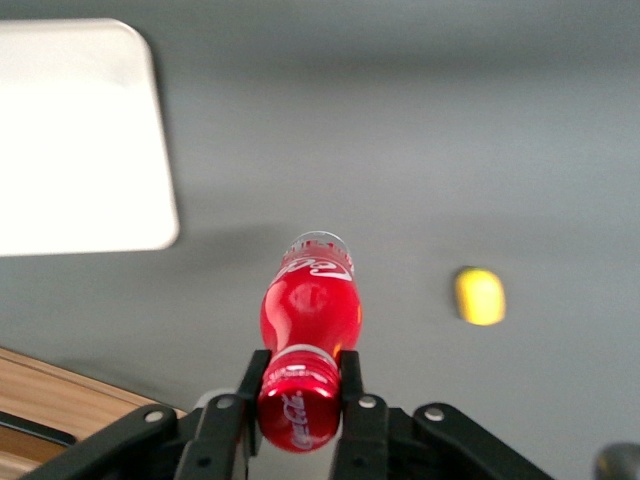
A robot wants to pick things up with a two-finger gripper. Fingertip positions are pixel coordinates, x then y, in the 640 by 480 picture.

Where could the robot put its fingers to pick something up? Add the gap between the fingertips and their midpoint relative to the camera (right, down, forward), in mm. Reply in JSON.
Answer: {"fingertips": [[443, 299], [505, 283]], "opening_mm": 86, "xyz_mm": [205, 70, 525]}

